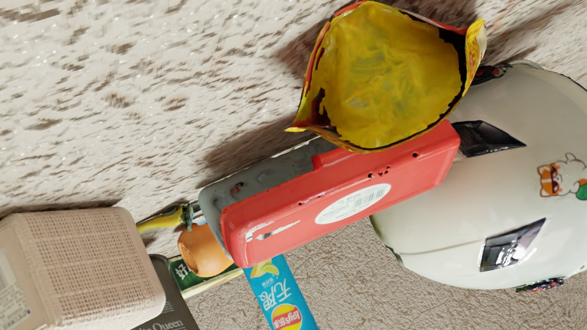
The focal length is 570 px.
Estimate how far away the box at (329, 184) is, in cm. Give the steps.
Edges: (213, 235), (456, 132)
Actual size ≈ 22.1 cm
Size in the image = √((456 − 213)² + (235 − 132)²) = 264 px
Depth = focal length × actual size / size in the image = 570 × 22.1 / 264 = 47.7 cm
